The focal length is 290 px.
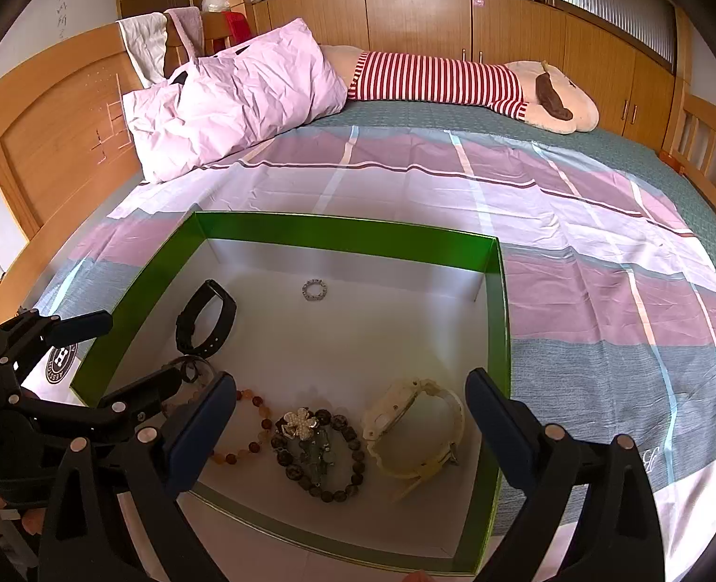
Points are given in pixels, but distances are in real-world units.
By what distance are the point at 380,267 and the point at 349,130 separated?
0.44 meters

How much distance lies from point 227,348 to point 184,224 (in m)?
0.12

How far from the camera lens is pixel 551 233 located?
294mm

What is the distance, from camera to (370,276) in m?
0.25

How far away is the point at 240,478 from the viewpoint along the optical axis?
15.6 cm

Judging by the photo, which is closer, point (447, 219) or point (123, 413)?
point (123, 413)

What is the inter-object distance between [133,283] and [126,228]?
0.30 m

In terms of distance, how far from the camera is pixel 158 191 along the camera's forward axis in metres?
0.45

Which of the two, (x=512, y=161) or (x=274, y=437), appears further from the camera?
(x=512, y=161)

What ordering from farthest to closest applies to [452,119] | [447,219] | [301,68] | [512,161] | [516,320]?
[452,119] → [301,68] → [512,161] → [447,219] → [516,320]

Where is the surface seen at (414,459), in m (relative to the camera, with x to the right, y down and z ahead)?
(0.037, 0.108, 0.162)

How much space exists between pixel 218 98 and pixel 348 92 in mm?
422

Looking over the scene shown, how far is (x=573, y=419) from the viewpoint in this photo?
159 mm

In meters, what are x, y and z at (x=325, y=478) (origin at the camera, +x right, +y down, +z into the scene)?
(-0.020, 0.120, 0.157)

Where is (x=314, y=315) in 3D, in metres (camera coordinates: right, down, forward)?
(-0.037, 0.021, 0.243)

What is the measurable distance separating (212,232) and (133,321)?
11.8cm

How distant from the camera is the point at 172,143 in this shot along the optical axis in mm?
454

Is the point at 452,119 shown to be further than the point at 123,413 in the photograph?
Yes

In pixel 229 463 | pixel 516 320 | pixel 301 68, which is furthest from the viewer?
pixel 301 68

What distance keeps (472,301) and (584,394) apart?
131 millimetres

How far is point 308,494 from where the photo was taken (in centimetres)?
15.0

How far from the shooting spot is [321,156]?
0.46m

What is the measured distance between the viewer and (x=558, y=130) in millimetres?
565
